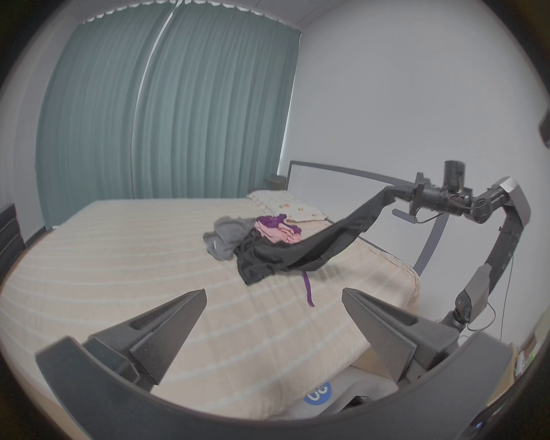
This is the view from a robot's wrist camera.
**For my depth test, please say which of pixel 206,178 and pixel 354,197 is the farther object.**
pixel 206,178

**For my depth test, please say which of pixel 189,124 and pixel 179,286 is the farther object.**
pixel 189,124

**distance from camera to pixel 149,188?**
~127 cm

